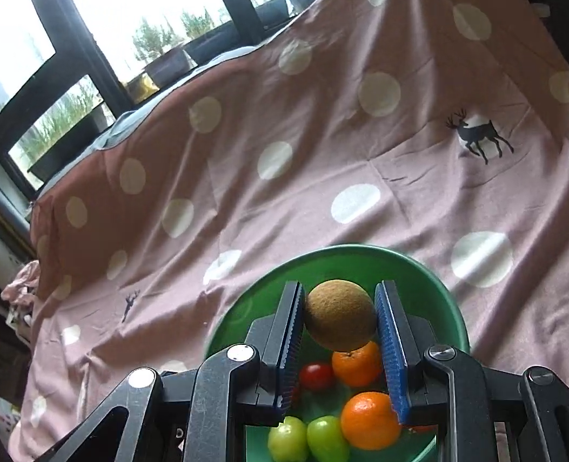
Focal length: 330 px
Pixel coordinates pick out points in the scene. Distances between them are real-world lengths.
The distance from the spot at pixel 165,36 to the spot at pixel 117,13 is 24cm.
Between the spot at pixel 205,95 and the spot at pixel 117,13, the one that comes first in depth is the spot at pixel 205,95.
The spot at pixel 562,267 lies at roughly 23cm from the camera.
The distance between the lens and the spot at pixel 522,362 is 20cm.
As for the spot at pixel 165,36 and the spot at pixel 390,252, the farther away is the spot at pixel 165,36.
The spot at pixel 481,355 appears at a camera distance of 22cm.
